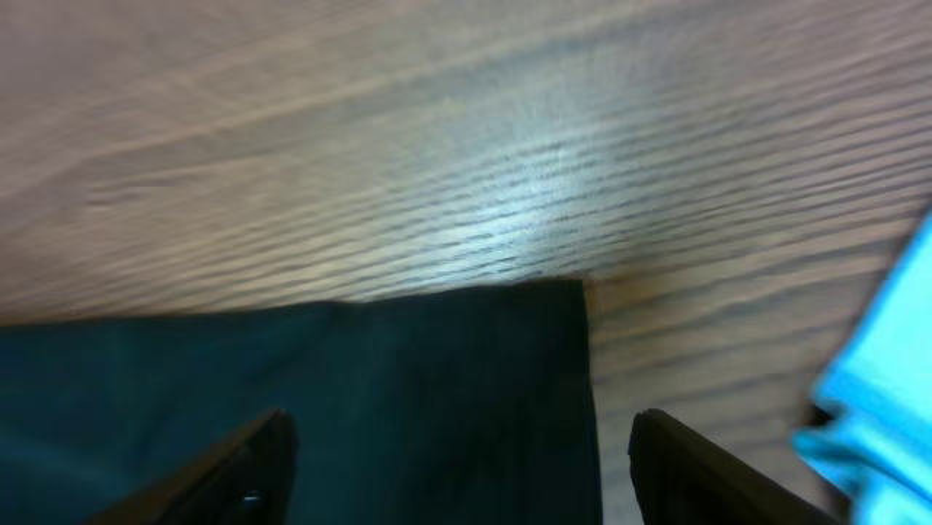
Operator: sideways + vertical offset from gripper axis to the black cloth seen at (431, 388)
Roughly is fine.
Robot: 1 centimetre left, then 4 centimetres down
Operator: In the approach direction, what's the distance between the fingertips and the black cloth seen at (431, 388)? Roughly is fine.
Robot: 6 centimetres
